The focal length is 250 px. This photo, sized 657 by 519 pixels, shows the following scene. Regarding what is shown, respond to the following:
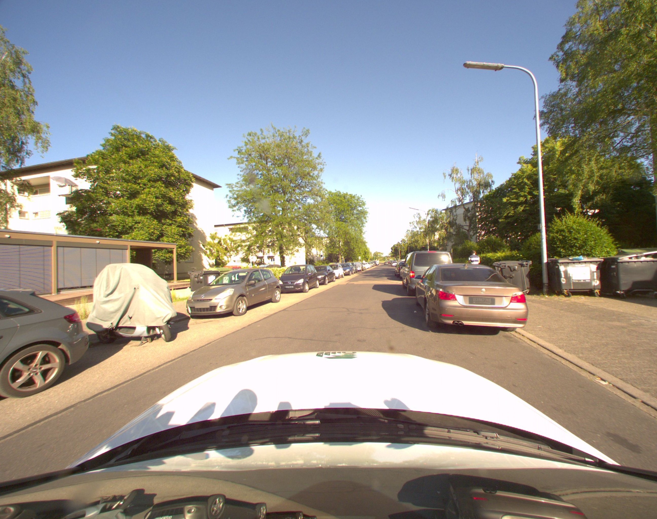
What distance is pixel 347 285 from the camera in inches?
642

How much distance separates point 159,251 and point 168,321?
18.9 meters

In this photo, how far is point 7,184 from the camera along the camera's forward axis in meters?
14.3

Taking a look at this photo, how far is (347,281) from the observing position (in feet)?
66.0

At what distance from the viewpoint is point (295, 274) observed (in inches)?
545

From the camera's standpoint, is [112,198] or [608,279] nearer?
[608,279]

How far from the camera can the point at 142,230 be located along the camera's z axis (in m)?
19.6

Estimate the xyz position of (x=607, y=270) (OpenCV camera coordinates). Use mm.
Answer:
(8863, 383, 7930)

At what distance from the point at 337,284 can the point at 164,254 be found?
1506 centimetres

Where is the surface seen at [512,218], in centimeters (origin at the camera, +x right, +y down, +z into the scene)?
(2670, -586, 3661)

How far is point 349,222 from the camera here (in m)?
69.7

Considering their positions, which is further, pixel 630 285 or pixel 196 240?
pixel 196 240

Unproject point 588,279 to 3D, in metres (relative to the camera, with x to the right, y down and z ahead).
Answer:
(8.43, 0.69, 8.10)

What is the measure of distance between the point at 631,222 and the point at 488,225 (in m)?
17.4

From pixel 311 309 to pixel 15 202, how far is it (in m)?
19.2

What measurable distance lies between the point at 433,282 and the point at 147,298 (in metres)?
6.05

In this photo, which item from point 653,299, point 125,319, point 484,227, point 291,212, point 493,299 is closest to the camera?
point 493,299

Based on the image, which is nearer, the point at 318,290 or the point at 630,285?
the point at 630,285

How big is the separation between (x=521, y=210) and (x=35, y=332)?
47.3m

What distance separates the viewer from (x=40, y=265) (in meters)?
10.5

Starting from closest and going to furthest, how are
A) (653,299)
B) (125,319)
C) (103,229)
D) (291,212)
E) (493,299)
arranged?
(493,299), (125,319), (653,299), (103,229), (291,212)

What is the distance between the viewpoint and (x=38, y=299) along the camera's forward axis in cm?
345

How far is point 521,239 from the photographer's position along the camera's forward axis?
39.4m
